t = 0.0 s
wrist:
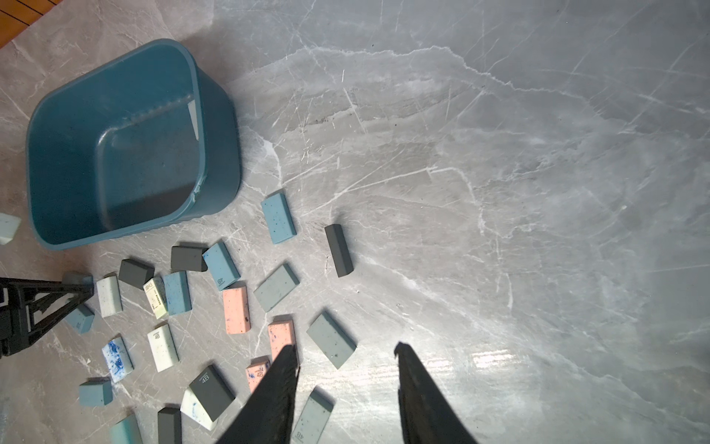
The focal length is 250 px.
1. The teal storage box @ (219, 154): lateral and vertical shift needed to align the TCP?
0.124 m left, 0.031 m up
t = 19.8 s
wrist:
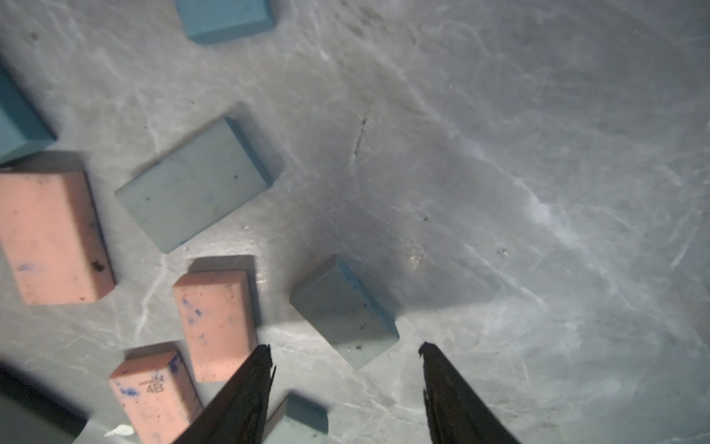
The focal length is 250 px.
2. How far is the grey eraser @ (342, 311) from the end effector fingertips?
0.016 m
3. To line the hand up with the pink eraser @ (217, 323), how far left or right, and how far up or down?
0.052 m left, 0.009 m up
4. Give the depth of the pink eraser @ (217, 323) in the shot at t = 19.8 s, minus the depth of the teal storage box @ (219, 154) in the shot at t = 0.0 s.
-0.140 m
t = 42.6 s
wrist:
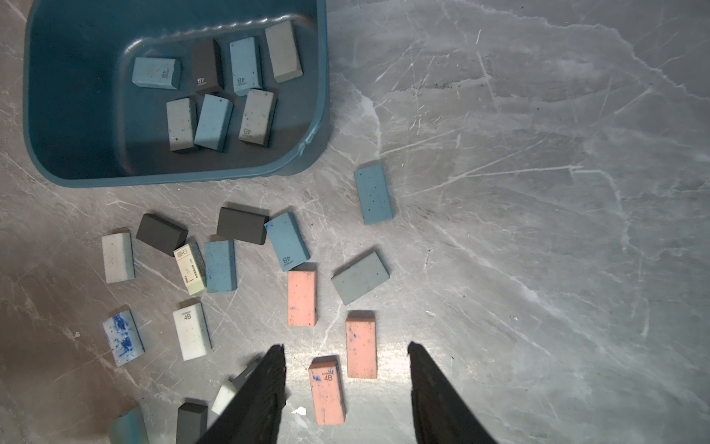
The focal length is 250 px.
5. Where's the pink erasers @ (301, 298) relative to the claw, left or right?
Left
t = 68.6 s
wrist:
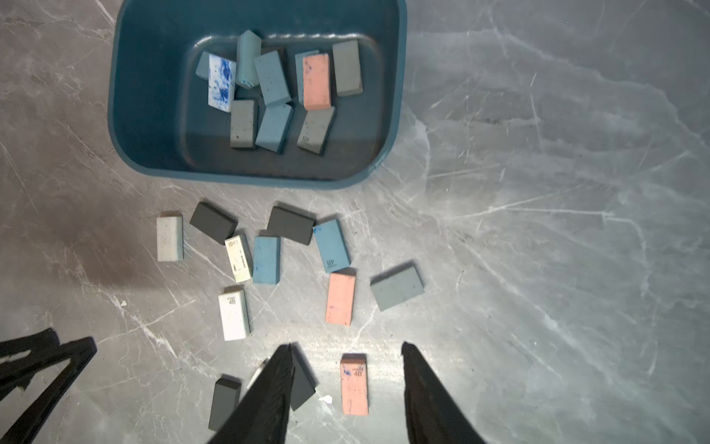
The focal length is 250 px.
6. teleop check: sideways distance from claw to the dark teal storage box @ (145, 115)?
0.194 m left
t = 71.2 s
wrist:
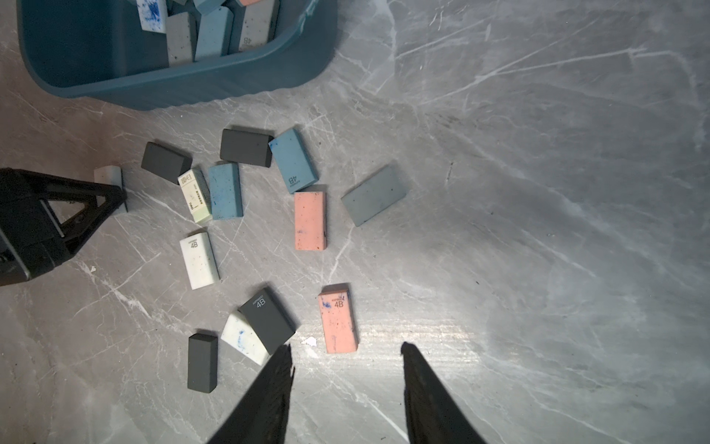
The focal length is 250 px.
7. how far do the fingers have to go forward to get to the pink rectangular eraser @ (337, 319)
0.081 m
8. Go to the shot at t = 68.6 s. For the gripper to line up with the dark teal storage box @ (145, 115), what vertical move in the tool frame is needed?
0.062 m up
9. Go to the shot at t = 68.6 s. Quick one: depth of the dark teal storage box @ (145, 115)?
0.237 m
